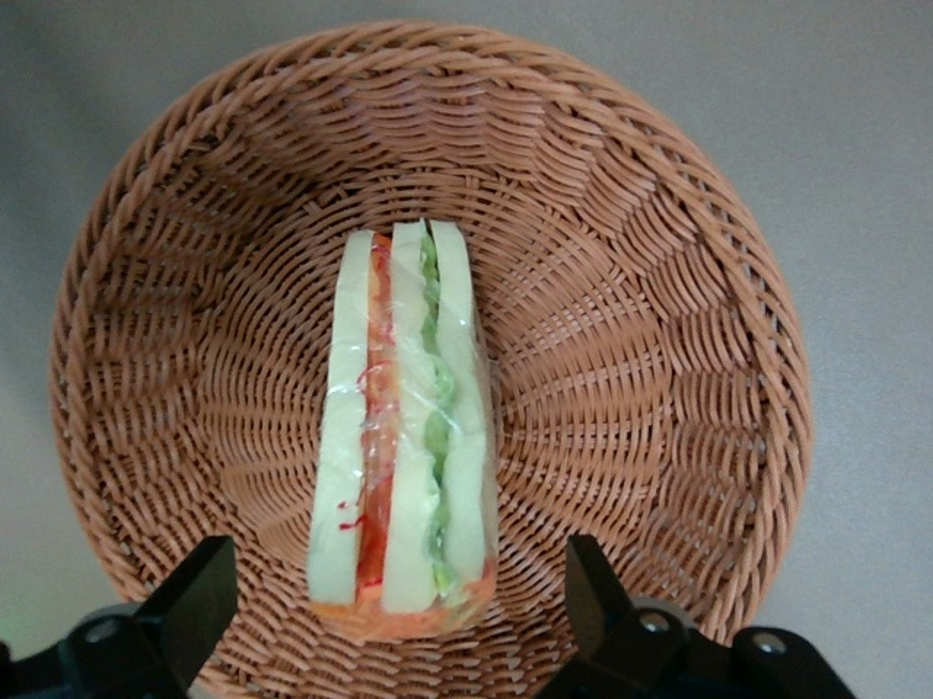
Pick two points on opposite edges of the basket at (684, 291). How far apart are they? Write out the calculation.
True span ≈ 28.1 cm
Edges: (51, 359), (805, 359)
Apparent span = 805 - 51 = 754 px
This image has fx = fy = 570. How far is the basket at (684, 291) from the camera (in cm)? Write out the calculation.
Distance from the camera = focal length × true span / apparent span = 570 × 28.1 / 754 = 21.2 cm
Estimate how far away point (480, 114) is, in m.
0.201
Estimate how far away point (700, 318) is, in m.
0.206
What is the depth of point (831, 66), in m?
0.212
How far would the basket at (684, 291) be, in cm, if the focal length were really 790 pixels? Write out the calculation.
Distance from the camera = focal length × true span / apparent span = 790 × 28.1 / 754 = 29.4 cm
